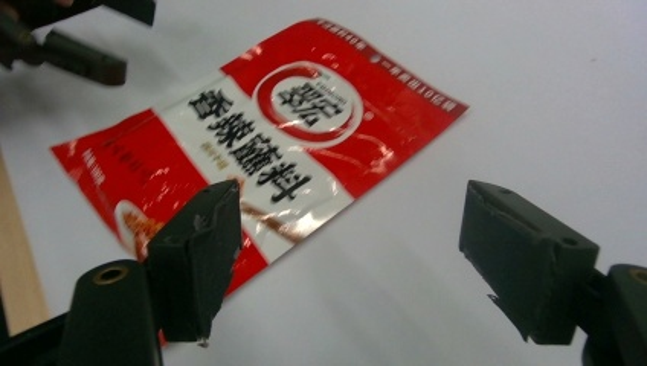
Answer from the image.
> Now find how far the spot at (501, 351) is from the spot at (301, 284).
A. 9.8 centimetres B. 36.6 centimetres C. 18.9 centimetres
A. 9.8 centimetres
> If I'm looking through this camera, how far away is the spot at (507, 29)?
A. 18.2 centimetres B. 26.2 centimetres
B. 26.2 centimetres
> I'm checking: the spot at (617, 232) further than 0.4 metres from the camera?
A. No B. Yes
A. No
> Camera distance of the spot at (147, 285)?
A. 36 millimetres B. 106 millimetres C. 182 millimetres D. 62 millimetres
D. 62 millimetres
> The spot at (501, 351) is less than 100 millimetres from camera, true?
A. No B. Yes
A. No
